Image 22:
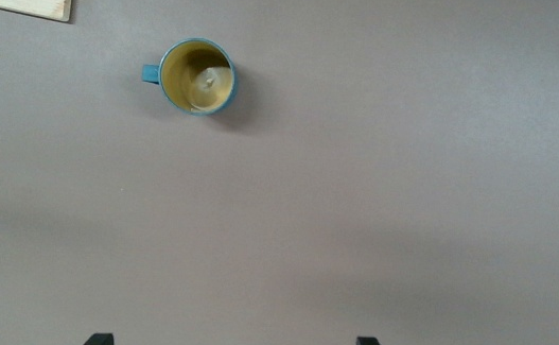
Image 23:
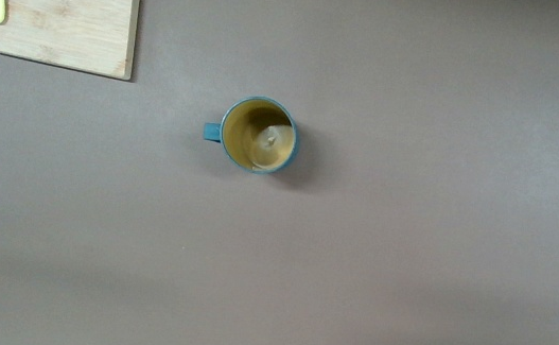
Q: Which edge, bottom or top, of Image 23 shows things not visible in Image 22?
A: Top
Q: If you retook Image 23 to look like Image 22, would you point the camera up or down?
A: Down
